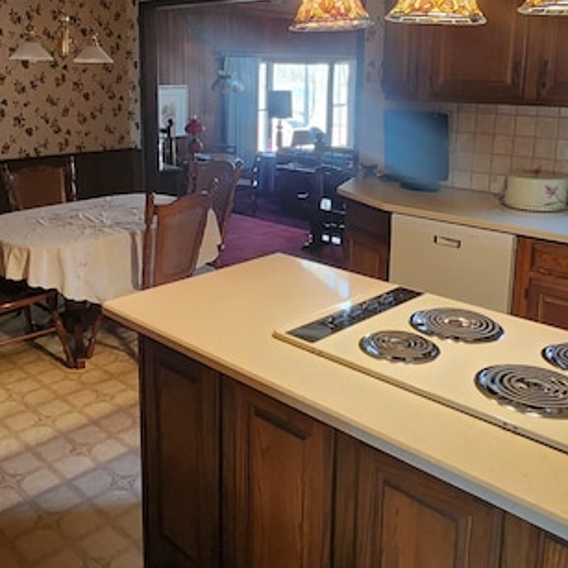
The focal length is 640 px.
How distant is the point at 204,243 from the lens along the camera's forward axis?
3699 mm

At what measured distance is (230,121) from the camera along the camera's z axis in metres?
8.43

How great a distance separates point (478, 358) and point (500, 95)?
1942mm

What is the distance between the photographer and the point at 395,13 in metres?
1.38

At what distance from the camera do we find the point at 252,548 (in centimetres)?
173

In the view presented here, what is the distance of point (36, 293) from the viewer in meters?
3.31

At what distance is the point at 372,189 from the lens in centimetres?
355

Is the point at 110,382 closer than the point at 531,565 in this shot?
No

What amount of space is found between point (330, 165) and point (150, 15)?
2309mm

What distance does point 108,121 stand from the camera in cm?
531

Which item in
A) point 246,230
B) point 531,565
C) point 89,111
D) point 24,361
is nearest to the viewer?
point 531,565

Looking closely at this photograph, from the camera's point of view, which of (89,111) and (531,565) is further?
(89,111)

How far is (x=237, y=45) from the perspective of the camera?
8.12 meters

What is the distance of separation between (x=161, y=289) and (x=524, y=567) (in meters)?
1.21

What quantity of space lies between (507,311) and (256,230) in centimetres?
379

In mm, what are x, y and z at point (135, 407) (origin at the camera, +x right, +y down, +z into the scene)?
(-685, 547, 3005)

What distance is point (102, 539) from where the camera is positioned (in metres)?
2.22

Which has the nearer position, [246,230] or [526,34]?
[526,34]

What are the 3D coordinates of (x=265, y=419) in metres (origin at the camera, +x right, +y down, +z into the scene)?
(-0.05, 0.31, 1.57)

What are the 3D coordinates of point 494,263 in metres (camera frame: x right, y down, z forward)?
(0.92, -0.11, 2.93)

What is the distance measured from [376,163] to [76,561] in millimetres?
2662

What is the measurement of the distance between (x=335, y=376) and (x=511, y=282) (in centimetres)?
171

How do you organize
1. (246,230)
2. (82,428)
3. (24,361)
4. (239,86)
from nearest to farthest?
(82,428) < (24,361) < (246,230) < (239,86)
